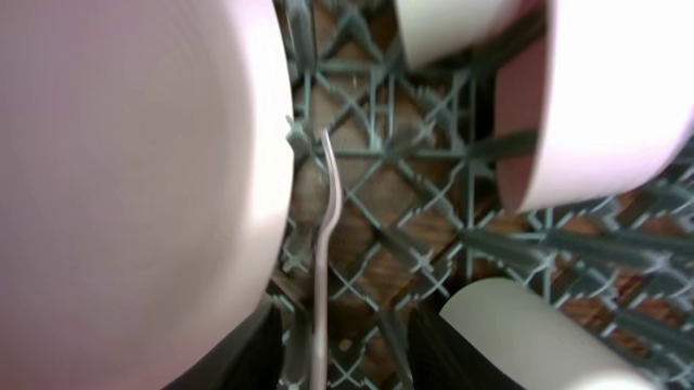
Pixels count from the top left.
### what depth is the surface at (x=542, y=333) at
Report lengths in centimeters.
15.2

### Which is the more faraway one, the surface at (x=331, y=67) or the surface at (x=434, y=46)?
surface at (x=331, y=67)

### Of the surface at (x=449, y=146) and the surface at (x=246, y=333), which lies nearer to the camera?
surface at (x=246, y=333)

### Depth of the surface at (x=317, y=193) from the viewer in centimeters?
22.8

### What is the distance between the camera and the surface at (x=322, y=40) in centimeters?
22.0

